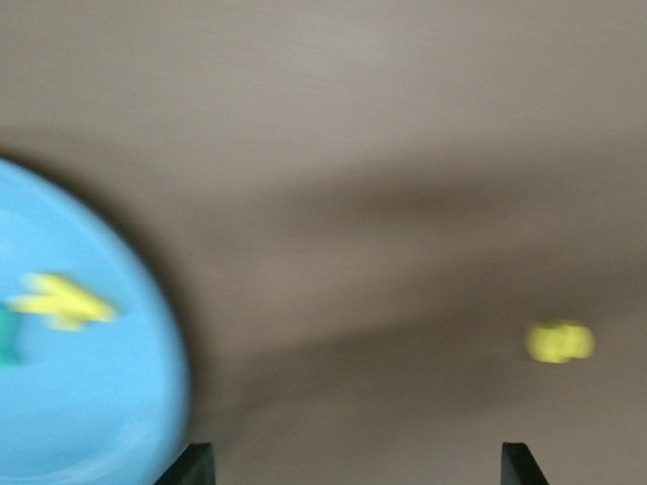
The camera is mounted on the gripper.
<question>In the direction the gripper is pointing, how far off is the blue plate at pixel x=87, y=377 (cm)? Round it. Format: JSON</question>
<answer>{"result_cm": 7}</answer>
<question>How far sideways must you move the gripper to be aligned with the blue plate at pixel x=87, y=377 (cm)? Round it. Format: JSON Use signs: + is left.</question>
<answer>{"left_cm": 14}</answer>
